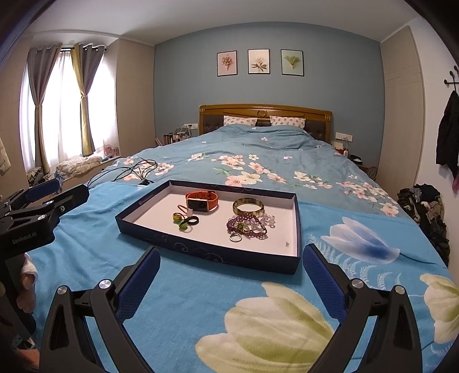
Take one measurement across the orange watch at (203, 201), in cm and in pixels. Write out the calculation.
True span ≈ 6.2 cm
Edges: (186, 201), (217, 201)
Span in the image = 217 - 186 = 31 px
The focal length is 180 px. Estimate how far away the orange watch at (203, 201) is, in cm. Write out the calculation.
Depth = focal length · true span / span in the image = 180 · 6.2 / 31 = 36.0 cm
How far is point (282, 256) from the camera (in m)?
0.191
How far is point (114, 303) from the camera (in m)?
0.054
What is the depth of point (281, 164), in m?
0.972
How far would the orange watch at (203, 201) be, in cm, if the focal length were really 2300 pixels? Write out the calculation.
Depth = focal length · true span / span in the image = 2300 · 6.2 / 31 = 460.0 cm
